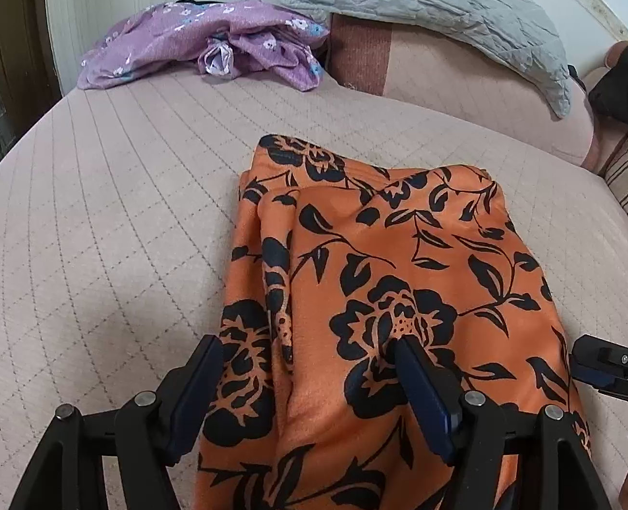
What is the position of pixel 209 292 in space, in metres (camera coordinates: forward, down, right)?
(0.182, 0.024, -0.067)

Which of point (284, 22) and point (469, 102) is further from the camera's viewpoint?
point (469, 102)

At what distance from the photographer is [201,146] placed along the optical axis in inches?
10.92

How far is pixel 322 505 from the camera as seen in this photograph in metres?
0.070

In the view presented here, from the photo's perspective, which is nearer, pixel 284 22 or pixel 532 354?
pixel 532 354

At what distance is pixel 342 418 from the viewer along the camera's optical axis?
0.318 feet

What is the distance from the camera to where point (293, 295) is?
0.124m

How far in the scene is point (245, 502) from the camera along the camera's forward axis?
3.15 inches

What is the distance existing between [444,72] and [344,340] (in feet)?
1.763

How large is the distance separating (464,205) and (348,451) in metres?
0.194

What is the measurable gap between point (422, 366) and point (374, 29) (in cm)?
53.1

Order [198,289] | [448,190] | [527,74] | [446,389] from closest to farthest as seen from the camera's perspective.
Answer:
[446,389] < [198,289] < [448,190] < [527,74]

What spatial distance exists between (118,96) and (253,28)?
227 mm

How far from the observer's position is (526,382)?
0.111 metres

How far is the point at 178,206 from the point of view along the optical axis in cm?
22.4

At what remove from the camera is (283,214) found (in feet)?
0.496

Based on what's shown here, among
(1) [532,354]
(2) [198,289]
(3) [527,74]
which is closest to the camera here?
(1) [532,354]

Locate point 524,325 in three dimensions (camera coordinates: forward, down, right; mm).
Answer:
(136, 40, 122)

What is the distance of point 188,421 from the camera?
0.071 meters

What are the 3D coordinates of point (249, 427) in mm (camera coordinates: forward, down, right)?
(103, 70, -26)

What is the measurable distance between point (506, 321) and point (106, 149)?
15.65 inches

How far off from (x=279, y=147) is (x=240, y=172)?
0.076 metres

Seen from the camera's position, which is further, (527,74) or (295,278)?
(527,74)
